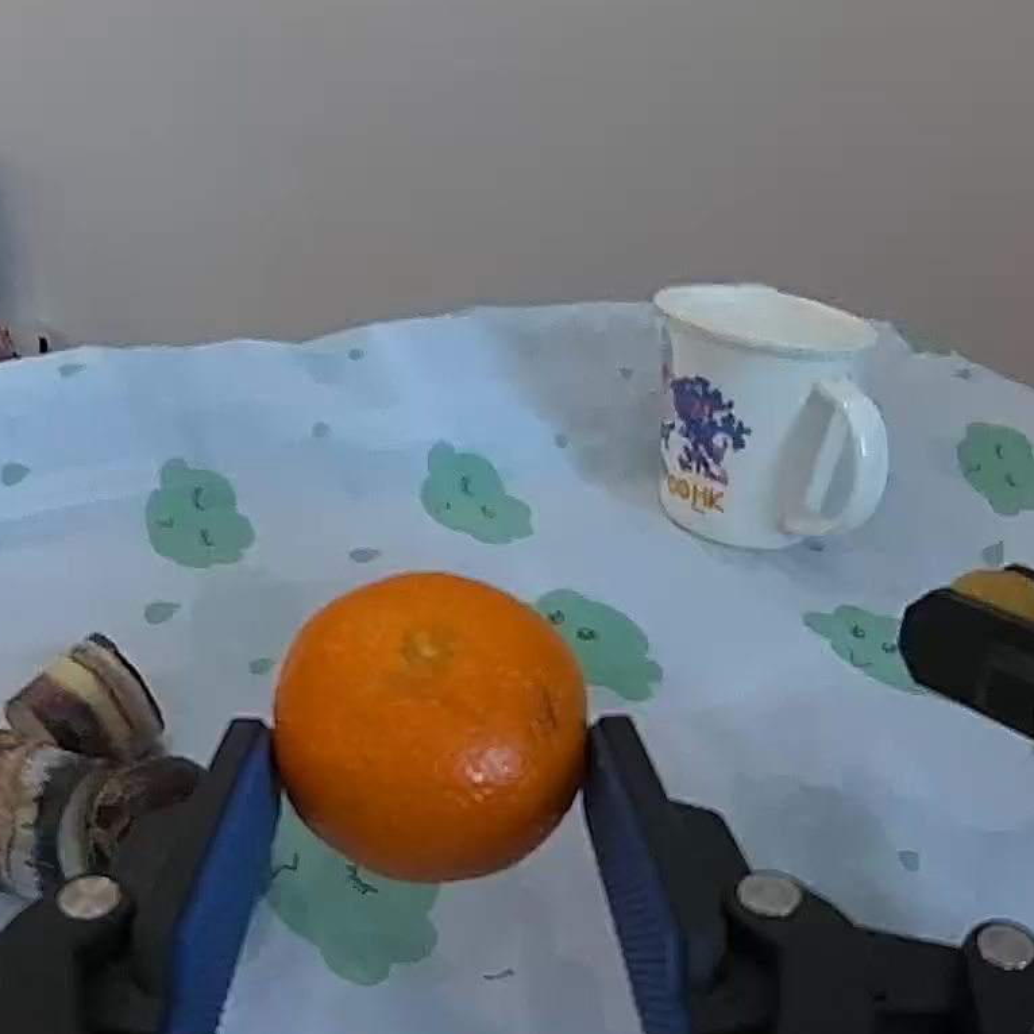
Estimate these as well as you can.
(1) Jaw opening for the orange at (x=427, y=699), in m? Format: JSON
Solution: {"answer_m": 0.043}
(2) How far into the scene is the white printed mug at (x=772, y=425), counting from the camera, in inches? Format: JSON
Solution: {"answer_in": 11.9}
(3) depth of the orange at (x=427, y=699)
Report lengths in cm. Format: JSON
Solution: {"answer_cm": 10.4}
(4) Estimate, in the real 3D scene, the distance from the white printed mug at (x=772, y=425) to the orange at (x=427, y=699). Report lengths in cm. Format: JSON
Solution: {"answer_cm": 24.9}
